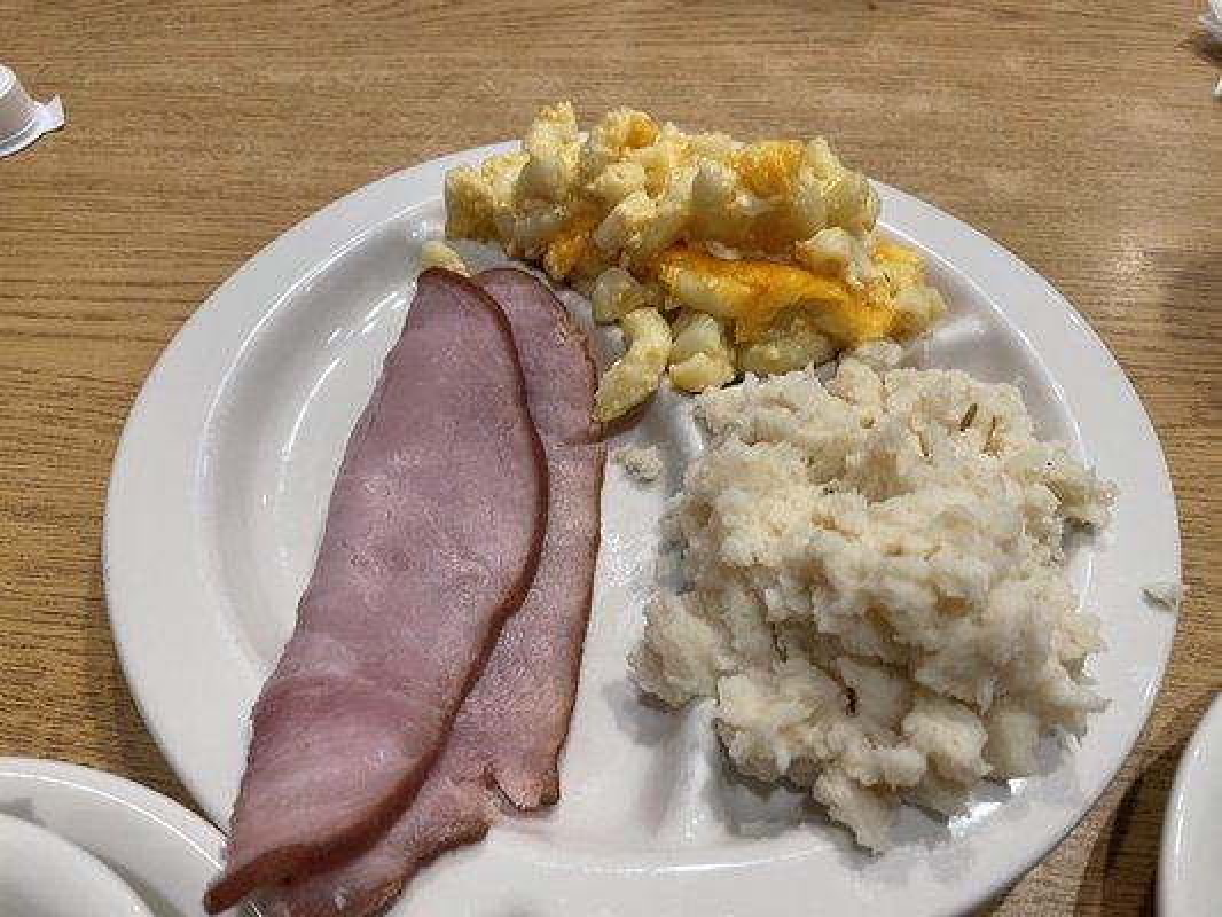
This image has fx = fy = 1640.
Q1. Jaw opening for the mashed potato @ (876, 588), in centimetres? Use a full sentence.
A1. The mashed potato @ (876, 588) has a width of 10.5 cm.

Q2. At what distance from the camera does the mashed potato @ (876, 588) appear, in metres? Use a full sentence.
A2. Relative to the camera, the mashed potato @ (876, 588) sits at a depth of 0.342 m.

